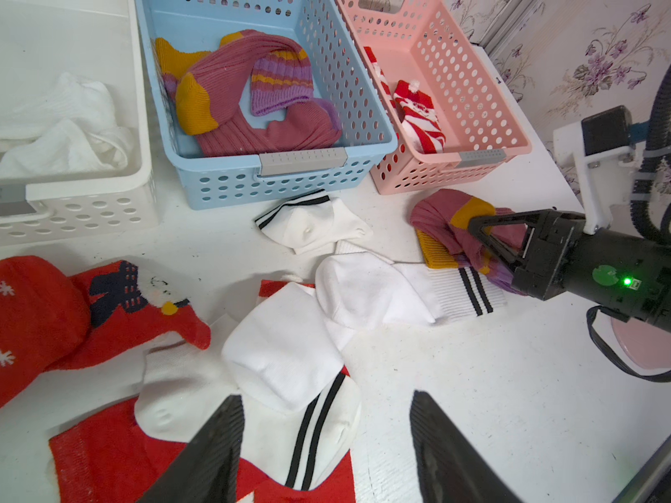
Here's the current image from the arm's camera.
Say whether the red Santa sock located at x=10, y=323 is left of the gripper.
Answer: yes
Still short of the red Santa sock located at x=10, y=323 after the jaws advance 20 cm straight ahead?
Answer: no
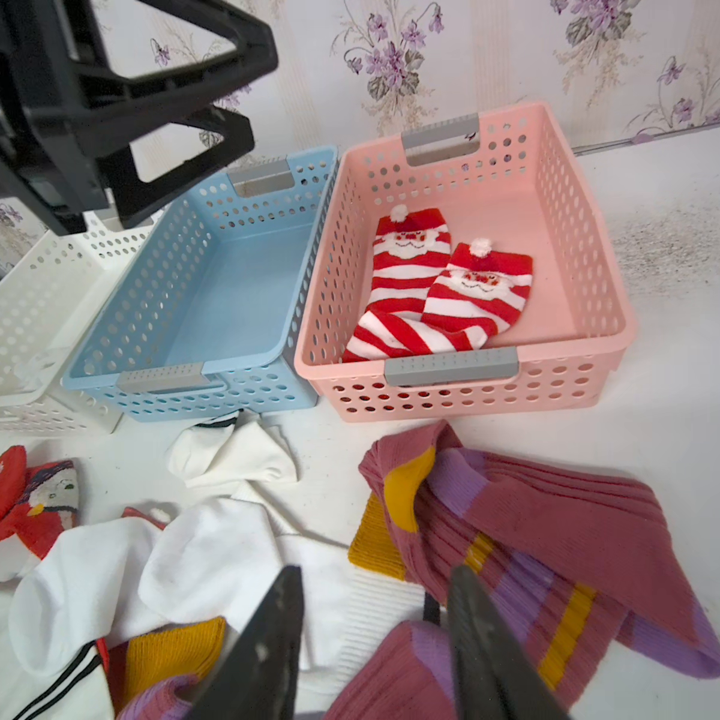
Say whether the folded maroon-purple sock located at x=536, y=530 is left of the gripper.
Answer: no
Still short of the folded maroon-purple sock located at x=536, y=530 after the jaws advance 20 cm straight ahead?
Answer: no
